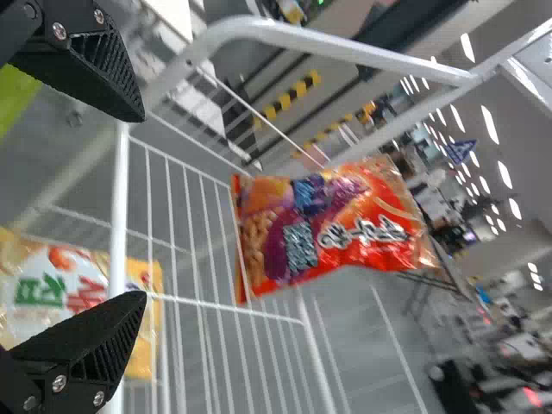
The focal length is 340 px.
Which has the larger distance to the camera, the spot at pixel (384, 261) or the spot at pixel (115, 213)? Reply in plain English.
Comparing how far the spot at pixel (384, 261) and the spot at pixel (115, 213) are from the camera, the farther is the spot at pixel (384, 261).

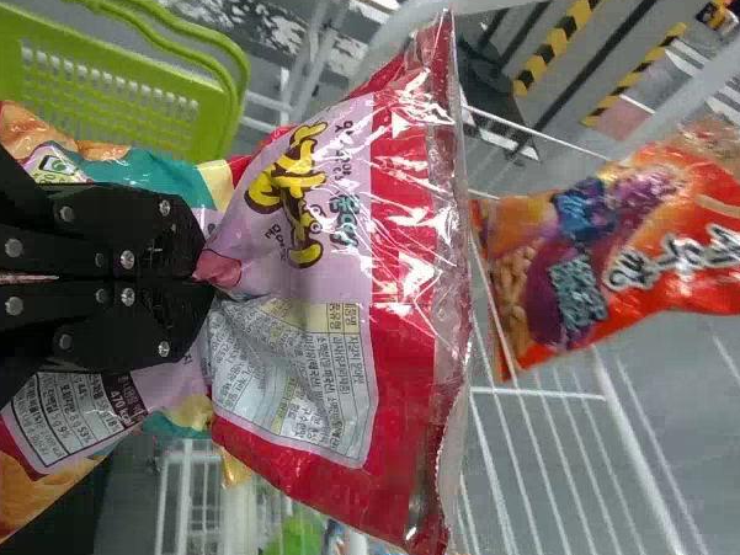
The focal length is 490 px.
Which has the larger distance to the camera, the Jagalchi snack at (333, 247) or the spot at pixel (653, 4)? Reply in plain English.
Comparing how far the Jagalchi snack at (333, 247) and the spot at pixel (653, 4) are from the camera, the farther is the spot at pixel (653, 4).

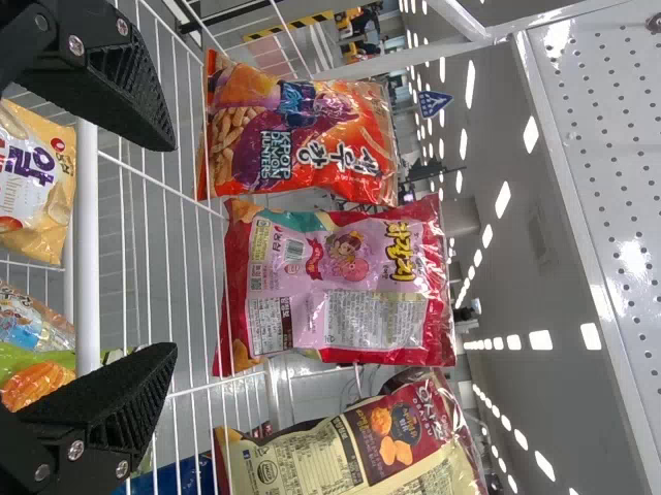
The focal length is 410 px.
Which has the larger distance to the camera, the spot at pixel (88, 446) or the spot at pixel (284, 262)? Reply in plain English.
Comparing how far the spot at pixel (88, 446) and the spot at pixel (284, 262) are from the camera, the farther is the spot at pixel (284, 262).

